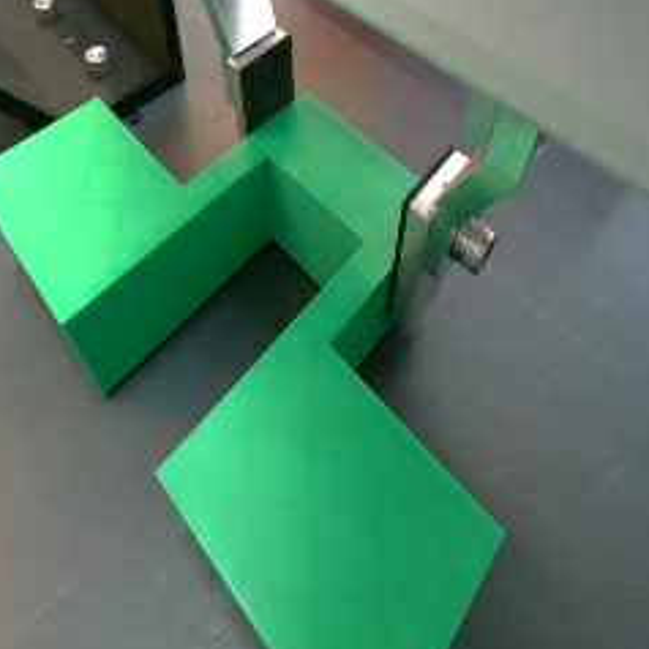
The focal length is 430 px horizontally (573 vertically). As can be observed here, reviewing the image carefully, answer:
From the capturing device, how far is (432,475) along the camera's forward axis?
4.04 inches

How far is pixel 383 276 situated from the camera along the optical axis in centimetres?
12.9

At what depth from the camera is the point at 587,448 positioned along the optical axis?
13.4 centimetres

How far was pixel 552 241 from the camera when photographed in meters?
0.172

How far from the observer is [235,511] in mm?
97

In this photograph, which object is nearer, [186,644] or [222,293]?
[186,644]

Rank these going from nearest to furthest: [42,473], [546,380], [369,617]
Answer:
[369,617] → [42,473] → [546,380]

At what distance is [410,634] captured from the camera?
9.0 centimetres

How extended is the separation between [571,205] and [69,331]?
0.192 meters

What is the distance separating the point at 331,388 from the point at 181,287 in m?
0.066

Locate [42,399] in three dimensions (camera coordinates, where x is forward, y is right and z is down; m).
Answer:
(0.130, -0.089, 0.018)

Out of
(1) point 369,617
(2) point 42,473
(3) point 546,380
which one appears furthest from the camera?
(3) point 546,380

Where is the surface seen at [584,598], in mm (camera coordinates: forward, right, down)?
(115, 69, 55)

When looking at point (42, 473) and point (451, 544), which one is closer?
point (451, 544)

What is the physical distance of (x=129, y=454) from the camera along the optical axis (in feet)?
0.408

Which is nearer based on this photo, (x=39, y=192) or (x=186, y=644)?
(x=186, y=644)

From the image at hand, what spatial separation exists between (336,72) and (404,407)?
0.142m

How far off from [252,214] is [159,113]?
75 mm

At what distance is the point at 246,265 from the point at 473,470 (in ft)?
0.307

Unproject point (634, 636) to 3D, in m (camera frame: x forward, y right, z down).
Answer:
(0.112, 0.080, 0.060)

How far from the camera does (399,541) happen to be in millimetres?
97

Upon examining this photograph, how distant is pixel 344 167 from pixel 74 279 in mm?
90

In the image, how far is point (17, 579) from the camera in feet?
0.355
